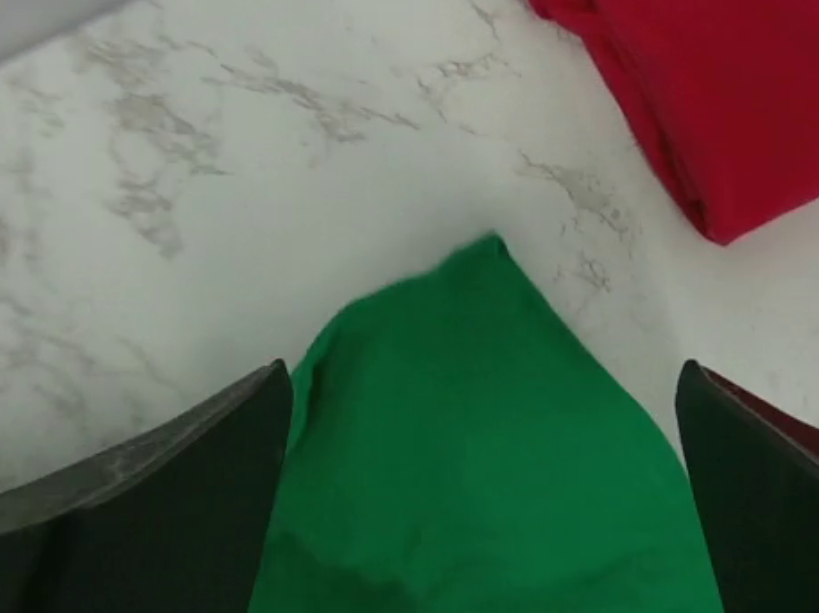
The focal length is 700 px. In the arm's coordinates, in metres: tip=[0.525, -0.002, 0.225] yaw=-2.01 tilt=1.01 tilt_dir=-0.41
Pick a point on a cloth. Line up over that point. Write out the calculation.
Cloth: at (776, 17)
Where the gripper would land: (503, 386)
Gap right in the image ~ 0.132 m
Gap up in the image ~ 0.169 m
Image right, in the arm's axes = (cos(yaw), sin(yaw)) = (cos(-2.01), sin(-2.01)) = (-0.425, -0.905)
Image up, in the arm's axes = (-sin(yaw), cos(yaw)) = (0.905, -0.425)
Move = gap right * image right + gap up * image up = 0.132 * (-0.425, -0.905) + 0.169 * (0.905, -0.425) = (0.097, -0.191) m
Goal = tip + move = (0.525, -0.002) + (0.097, -0.191) = (0.622, -0.193) m
Length of the move = sqrt(0.097**2 + (-0.191)**2) = 0.214 m
Lined up to begin with (within 0.02 m)? 0.214 >= 0.02, so no
